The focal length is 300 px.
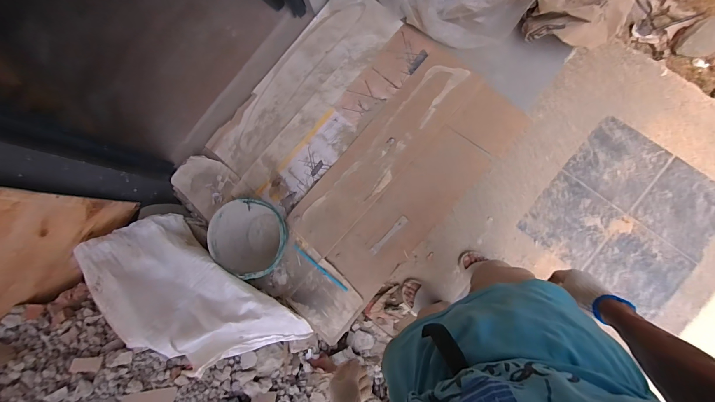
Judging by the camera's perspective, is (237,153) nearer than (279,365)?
No

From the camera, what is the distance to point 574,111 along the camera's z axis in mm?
1229

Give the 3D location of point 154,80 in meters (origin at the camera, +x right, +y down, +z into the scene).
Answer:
(-0.913, -0.544, 1.368)

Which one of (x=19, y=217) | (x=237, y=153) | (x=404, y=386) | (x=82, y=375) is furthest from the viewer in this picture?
(x=237, y=153)

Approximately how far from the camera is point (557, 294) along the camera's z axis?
49.9cm

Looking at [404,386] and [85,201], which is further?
[85,201]

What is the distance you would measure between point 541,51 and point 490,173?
469mm

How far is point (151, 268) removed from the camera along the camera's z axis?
0.962m

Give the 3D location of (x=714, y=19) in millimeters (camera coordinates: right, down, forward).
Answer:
(1363, -691, 1160)

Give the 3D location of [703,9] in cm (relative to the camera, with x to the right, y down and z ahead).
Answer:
(137.4, -76.1, 120.6)

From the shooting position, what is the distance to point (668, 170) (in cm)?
114.4

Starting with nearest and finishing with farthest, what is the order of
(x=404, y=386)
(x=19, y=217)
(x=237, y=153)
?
(x=404, y=386) → (x=19, y=217) → (x=237, y=153)

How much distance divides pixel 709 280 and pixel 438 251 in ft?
3.140

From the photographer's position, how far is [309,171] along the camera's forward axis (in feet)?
3.846

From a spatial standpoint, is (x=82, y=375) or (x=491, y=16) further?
(x=491, y=16)

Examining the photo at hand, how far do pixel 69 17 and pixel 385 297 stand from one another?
177.7cm

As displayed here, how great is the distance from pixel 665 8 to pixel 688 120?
1.595 ft

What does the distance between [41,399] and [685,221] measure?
2.115 m

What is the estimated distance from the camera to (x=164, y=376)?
0.922m

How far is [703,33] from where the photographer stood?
46.33 inches

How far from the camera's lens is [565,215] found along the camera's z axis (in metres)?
1.182

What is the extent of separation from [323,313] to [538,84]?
1195 mm

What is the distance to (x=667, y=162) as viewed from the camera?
1.146 m
